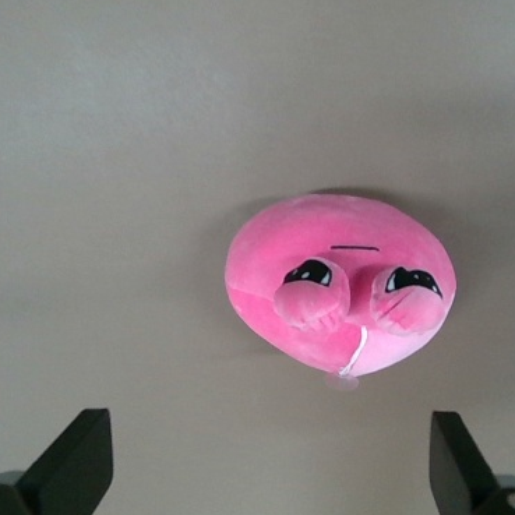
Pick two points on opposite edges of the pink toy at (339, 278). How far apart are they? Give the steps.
True size ≈ 14.5 cm
Opposite edges: (293, 358), (383, 203)
Size in pixels = √((383 − 293)² + (358 − 203)²) = 179 px
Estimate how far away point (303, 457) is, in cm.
58.7
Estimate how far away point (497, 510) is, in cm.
10.5
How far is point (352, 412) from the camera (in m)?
0.572
